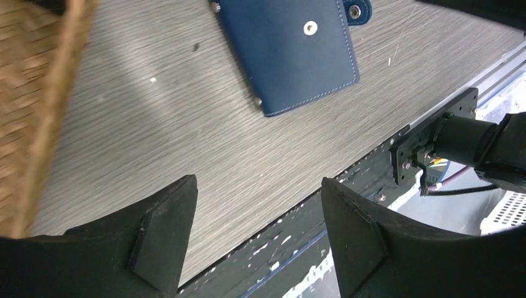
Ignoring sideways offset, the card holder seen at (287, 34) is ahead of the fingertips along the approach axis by 11.0 centimetres.
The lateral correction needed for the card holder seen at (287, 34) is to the right.
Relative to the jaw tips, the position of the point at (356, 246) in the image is lower.
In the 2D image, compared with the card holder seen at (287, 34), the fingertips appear lower.
